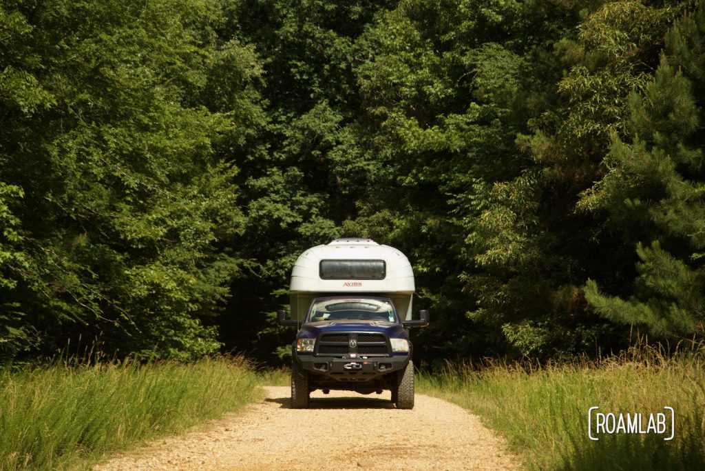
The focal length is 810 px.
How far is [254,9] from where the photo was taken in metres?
37.2

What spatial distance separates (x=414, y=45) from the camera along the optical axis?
31.0 metres

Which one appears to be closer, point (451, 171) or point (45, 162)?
point (45, 162)

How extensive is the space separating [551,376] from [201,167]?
19632 millimetres

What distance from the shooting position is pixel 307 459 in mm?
7980

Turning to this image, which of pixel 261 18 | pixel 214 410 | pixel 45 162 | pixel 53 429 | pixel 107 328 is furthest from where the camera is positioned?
pixel 261 18

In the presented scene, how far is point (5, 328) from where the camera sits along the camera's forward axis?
1539 cm

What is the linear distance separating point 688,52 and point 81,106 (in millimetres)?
13543

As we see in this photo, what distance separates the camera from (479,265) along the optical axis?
26.4m

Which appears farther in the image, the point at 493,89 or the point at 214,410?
the point at 493,89

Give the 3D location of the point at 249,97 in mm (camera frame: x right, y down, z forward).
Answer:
(-4466, -5974, 35188)

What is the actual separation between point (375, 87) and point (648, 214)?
15852 millimetres

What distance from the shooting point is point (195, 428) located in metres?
10.1

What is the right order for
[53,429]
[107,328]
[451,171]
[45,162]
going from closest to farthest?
[53,429] → [45,162] → [107,328] → [451,171]

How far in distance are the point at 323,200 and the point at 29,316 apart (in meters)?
19.1

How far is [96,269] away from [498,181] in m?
12.4

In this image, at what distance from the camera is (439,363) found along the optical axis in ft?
100

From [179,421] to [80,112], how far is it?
9.33 metres

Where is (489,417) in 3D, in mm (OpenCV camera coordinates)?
(1941, 2569, 11461)

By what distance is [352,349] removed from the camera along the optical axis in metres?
13.7

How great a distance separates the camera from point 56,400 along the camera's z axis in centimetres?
809

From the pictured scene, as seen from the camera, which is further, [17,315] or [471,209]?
[471,209]

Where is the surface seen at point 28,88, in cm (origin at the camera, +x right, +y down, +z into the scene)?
(-555, -251, 1390)
